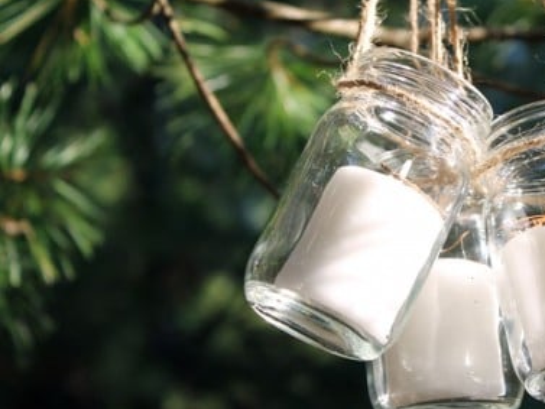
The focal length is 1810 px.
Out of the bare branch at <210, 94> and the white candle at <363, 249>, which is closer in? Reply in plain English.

Of the two, the bare branch at <210, 94> and the white candle at <363, 249>, the one nearest the camera is the white candle.

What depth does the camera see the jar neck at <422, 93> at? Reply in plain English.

Along the camera's viewing axis, the jar neck at <422, 93> is 67.3 cm out.

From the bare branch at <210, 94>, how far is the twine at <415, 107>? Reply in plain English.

The direct distance between the bare branch at <210, 94> and the twine at <415, 107> works out to 20.8 cm.

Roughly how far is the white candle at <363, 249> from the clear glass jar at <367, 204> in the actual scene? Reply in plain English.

distance from the white candle at <363, 249> to the clear glass jar at <367, 204> is roughly 1.8 cm

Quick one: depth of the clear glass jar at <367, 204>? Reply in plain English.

The clear glass jar at <367, 204> sits 65.5 cm from the camera.

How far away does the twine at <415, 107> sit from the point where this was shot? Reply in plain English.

The z-distance from the camera to the twine at <415, 107> is 67.5 cm.

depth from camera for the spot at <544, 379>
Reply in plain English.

The z-distance from the camera to the spot at <544, 379> is 67.7 cm.

